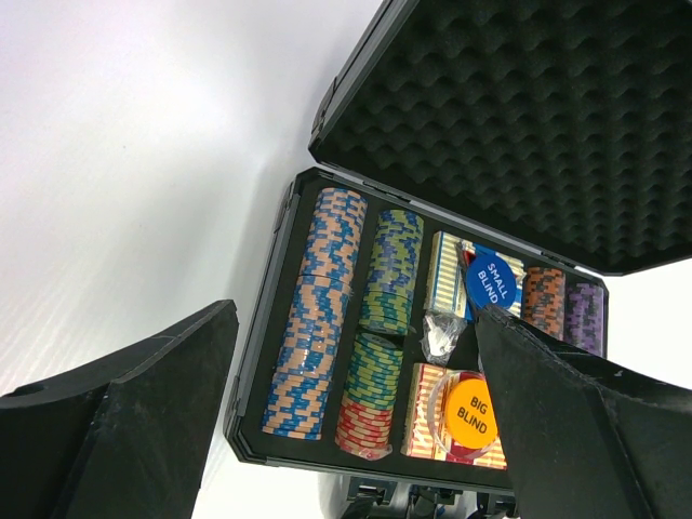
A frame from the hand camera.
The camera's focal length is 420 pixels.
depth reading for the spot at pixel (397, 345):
31.5 centimeters
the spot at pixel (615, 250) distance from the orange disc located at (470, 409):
22.1 centimeters
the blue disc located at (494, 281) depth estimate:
33.7 centimeters
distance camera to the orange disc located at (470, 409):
30.6 centimeters
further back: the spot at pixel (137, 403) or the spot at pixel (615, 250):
The spot at pixel (615, 250)
